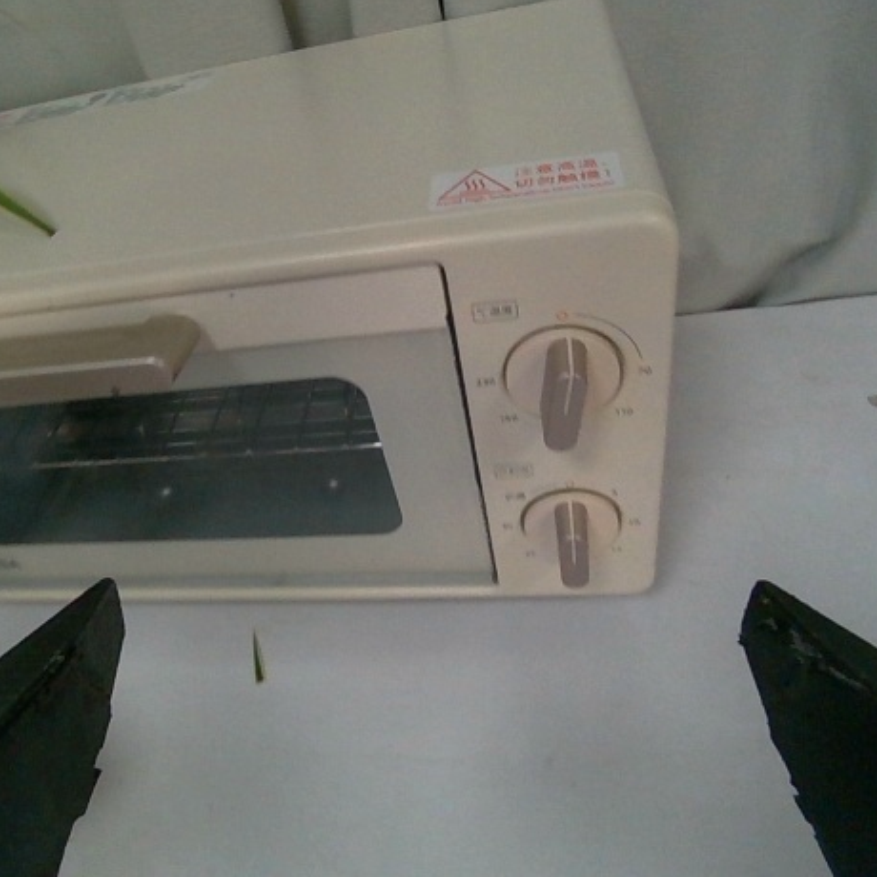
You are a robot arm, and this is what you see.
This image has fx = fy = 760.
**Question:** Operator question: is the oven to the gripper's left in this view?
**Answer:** Yep.

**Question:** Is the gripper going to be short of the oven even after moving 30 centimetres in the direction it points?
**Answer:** Nope.

